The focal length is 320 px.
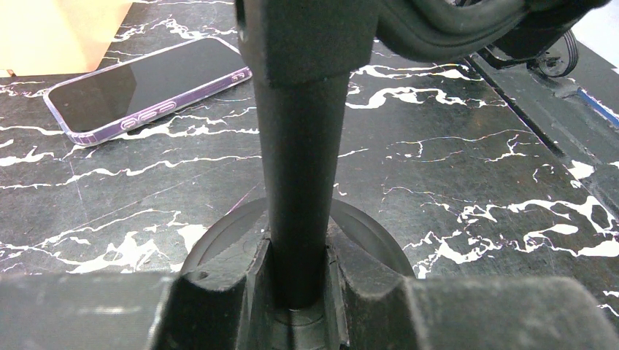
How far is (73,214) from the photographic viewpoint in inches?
7.04

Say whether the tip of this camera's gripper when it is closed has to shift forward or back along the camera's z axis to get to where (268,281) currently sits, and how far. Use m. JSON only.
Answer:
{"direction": "back", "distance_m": 0.048}

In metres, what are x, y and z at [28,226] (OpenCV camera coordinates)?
(-0.153, 0.027, 0.173)

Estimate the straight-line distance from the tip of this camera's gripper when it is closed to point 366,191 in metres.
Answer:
0.062

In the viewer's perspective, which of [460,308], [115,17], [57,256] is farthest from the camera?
[115,17]

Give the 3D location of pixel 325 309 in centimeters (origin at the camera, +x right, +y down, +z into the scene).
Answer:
(0.8, 4.9, 11.7)

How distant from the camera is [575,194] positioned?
19.6 centimetres

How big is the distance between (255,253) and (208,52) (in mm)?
258

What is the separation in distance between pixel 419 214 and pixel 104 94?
0.245 m

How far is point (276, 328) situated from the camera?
0.390 feet

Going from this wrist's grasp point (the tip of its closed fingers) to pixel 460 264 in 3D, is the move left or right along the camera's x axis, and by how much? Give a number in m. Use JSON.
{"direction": "right", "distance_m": 0.084}

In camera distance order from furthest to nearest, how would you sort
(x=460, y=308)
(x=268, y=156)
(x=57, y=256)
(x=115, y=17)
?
(x=115, y=17) → (x=57, y=256) → (x=268, y=156) → (x=460, y=308)

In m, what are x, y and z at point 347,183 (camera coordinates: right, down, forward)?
(0.027, 0.003, 0.198)

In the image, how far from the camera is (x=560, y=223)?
0.596 ft

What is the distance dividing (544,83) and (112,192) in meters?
0.359

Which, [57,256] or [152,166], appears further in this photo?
[152,166]

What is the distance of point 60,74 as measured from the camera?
0.890ft

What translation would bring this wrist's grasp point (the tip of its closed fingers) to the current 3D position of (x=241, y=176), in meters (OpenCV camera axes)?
(-0.037, -0.019, 0.050)

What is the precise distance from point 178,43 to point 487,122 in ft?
0.952

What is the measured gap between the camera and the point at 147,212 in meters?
0.180

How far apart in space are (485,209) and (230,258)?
16.4 cm

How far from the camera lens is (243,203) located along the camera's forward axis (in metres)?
0.186

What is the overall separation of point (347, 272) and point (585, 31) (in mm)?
444

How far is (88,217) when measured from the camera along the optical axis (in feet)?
0.582

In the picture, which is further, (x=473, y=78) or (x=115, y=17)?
(x=115, y=17)

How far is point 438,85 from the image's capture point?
0.272m

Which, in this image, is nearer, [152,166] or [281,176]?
[281,176]
